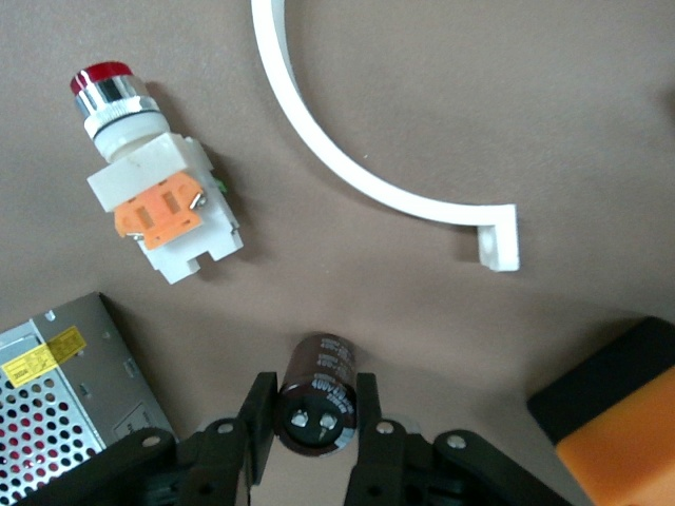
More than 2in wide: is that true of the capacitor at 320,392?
no
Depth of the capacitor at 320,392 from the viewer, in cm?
around 14.2cm
